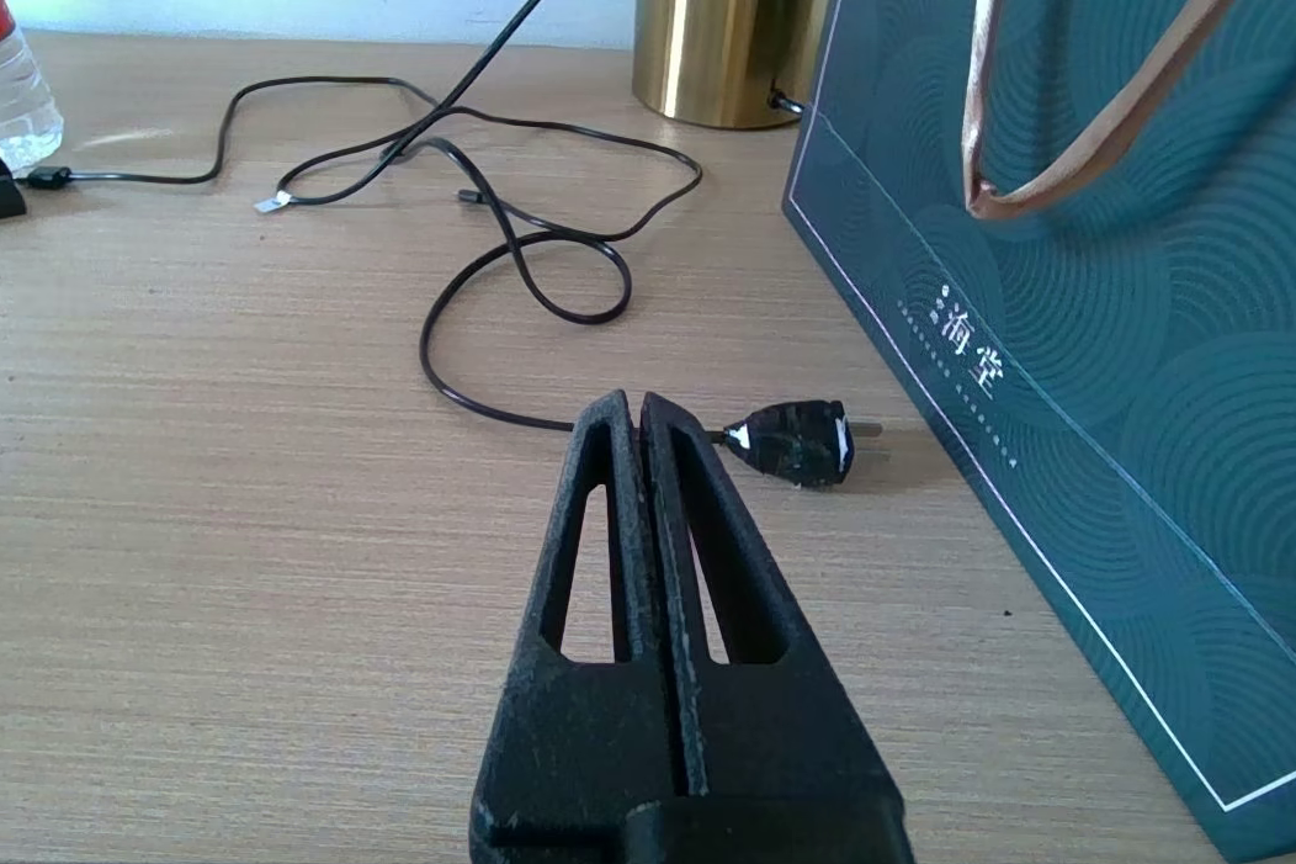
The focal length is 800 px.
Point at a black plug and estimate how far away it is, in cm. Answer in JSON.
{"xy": [793, 440], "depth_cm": 29.0}
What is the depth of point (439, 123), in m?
0.49
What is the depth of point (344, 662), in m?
0.25
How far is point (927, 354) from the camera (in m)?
0.32
